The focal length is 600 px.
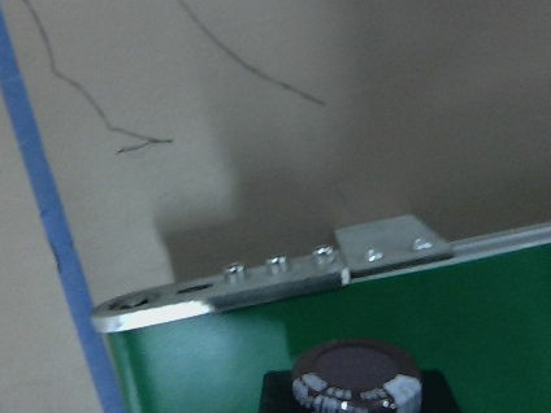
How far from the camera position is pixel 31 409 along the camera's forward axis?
10.55 inches

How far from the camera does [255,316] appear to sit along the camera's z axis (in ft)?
0.638

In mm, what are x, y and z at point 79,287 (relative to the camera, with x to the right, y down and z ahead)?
(-83, 35, 262)

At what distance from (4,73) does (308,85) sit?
0.126 meters

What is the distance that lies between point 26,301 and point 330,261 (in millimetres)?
139

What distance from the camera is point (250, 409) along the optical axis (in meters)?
0.199

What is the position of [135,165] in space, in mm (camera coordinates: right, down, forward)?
(-59, -17, 257)

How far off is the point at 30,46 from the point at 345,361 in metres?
0.191

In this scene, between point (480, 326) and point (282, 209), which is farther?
point (282, 209)

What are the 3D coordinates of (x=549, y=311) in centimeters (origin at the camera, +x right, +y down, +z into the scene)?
(9.1, 3.5, 19.6)

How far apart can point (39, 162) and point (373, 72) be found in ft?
0.478

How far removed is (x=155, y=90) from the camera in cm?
25.4

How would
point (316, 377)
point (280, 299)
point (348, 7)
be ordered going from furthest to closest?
point (348, 7) → point (280, 299) → point (316, 377)

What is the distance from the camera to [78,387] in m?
0.267

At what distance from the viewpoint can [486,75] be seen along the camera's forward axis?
0.826ft

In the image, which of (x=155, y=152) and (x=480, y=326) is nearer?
(x=480, y=326)

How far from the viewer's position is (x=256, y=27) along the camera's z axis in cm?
25.1

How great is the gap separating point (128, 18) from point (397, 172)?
0.130 meters

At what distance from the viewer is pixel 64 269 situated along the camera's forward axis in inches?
10.29

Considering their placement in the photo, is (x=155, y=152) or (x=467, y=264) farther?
(x=155, y=152)

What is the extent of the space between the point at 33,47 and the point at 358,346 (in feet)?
0.617

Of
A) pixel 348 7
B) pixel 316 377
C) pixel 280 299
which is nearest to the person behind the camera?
pixel 316 377

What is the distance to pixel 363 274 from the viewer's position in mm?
196
